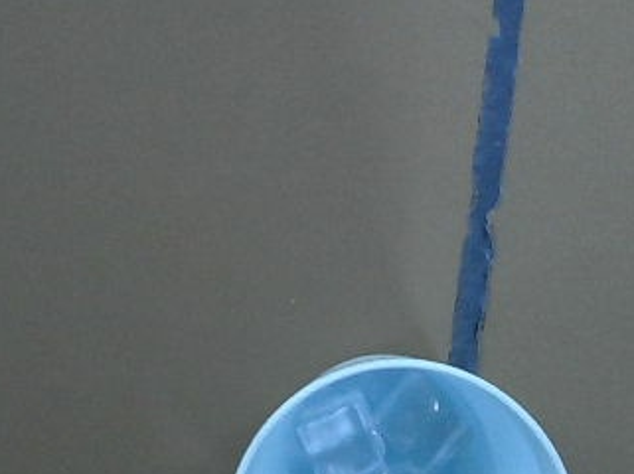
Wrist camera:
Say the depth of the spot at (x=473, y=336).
About 0.282 metres

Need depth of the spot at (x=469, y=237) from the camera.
About 0.282 metres

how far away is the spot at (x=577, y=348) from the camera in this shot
About 0.282 metres

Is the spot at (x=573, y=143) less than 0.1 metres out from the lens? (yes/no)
No

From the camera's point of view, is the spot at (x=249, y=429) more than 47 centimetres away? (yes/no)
No

